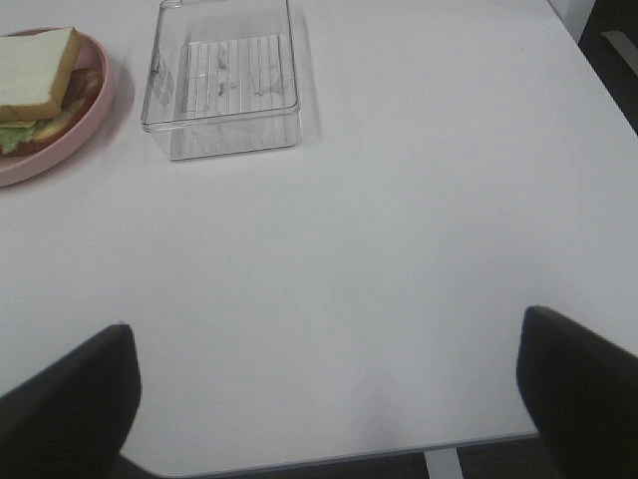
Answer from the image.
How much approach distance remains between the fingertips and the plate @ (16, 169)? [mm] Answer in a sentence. Measured along the approach axis, the fingertips are short of the plate @ (16, 169) by 311 mm.
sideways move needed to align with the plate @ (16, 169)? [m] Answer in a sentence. I need to move sideways to line up with the plate @ (16, 169), and the move is 0.246 m left.
